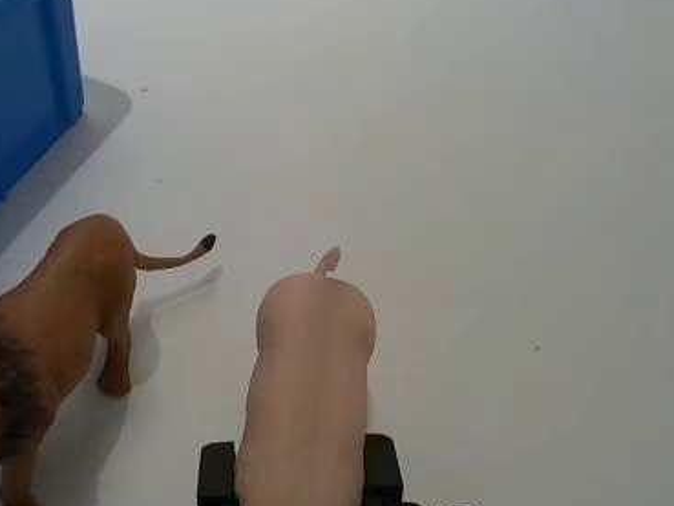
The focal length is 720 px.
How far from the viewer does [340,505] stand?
0.151 m

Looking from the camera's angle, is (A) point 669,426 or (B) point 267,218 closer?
(A) point 669,426

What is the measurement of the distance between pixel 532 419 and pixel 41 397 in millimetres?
139

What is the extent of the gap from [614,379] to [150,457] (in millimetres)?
142

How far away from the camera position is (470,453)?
7.96 inches

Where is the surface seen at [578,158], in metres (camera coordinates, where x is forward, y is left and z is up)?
(0.301, -0.097, 0.038)

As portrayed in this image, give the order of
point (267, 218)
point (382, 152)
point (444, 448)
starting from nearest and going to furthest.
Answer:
1. point (444, 448)
2. point (267, 218)
3. point (382, 152)

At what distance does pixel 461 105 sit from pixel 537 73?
0.162 feet

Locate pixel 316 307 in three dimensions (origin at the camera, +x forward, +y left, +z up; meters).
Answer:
(0.169, 0.005, -0.013)

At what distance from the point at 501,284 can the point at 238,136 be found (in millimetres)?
115

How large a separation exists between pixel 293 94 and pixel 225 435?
6.38 inches

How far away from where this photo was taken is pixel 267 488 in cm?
14.9

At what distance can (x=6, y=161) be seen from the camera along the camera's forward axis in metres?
0.236

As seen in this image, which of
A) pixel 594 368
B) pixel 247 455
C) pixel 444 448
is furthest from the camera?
pixel 594 368

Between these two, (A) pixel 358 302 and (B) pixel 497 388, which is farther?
(B) pixel 497 388

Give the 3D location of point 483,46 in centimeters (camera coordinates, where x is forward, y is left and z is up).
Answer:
(35.2, -6.9, 9.8)

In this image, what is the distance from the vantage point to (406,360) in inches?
8.71

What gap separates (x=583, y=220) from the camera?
0.905 feet

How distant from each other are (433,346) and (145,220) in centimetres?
10.6

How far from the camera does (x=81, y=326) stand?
6.43 inches

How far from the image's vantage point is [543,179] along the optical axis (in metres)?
0.289

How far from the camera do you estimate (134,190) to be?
255 mm

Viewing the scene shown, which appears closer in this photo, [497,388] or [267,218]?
[497,388]
